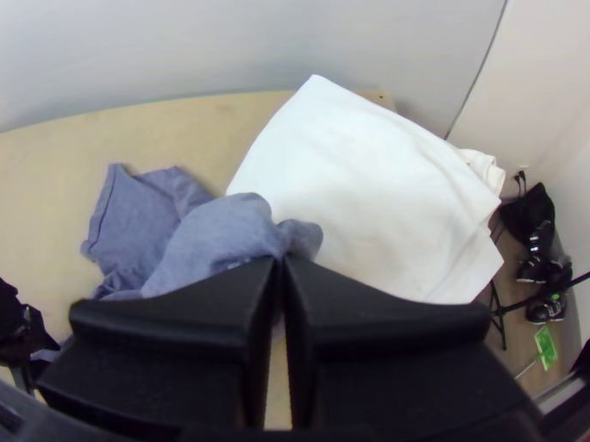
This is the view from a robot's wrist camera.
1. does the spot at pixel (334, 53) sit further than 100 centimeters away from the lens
No.
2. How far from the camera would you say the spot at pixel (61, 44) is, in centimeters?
37.3
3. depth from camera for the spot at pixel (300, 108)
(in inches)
13.6
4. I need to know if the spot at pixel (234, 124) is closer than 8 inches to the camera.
No.
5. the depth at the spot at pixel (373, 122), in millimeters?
300
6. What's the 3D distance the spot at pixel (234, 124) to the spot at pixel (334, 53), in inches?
9.8
